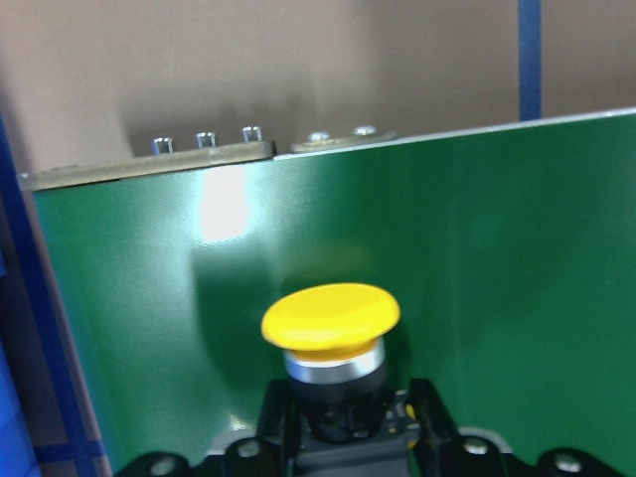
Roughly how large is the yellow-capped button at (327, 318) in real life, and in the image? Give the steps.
Physical size ≈ 4.1 cm
Edges: (263, 318), (398, 318)
Size in the image = 398 - 263 = 135 px
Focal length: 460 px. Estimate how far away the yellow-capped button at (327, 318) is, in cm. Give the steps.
Distance from the camera = focal length · physical size / size in the image = 460 · 4.1 / 135 = 14.0 cm
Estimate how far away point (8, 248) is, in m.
0.217
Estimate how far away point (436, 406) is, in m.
0.135
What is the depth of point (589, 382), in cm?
16.4
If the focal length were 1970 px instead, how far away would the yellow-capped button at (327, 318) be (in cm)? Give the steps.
Distance from the camera = focal length · physical size / size in the image = 1970 · 4.1 / 135 = 59.8 cm
